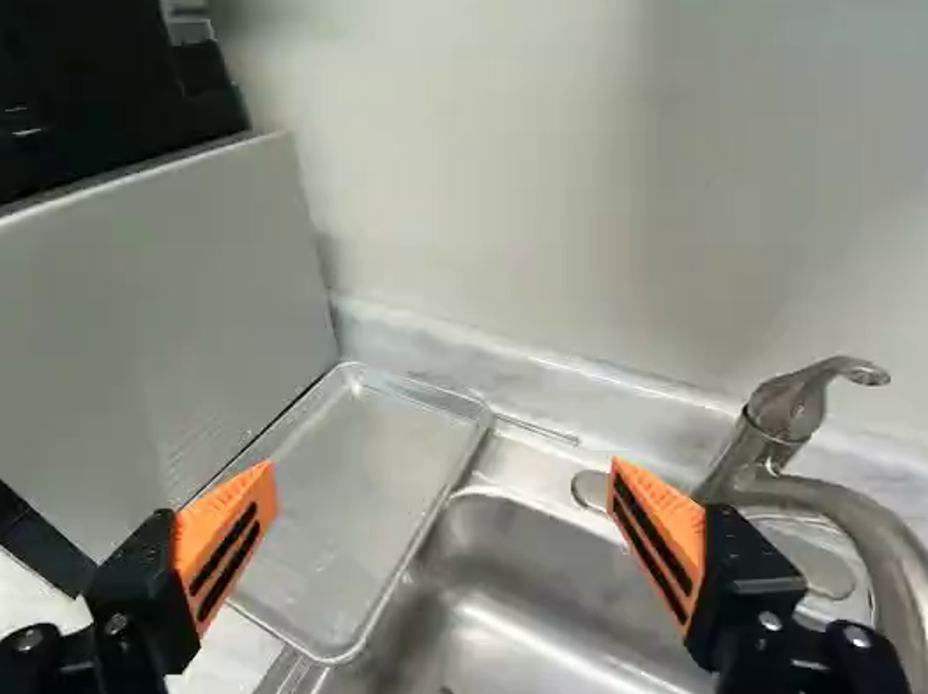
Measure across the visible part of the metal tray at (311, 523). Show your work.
Real size: about 32.4 cm
Opposite edges: (256, 620), (396, 377)
Size in pixels = sqrt((396 - 256)^2 + (620 - 377)^2) = 280 px
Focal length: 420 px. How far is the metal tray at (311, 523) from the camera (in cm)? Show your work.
Distance = focal length * real size / size in pixels = 420 * 32.4 / 280 = 48.6 cm
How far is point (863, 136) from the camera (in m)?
0.294
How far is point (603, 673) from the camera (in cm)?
51.1
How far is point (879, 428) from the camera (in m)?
0.407
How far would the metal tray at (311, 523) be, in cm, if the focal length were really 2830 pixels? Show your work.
Distance = focal length * real size / size in pixels = 2830 * 32.4 / 280 = 327.5 cm
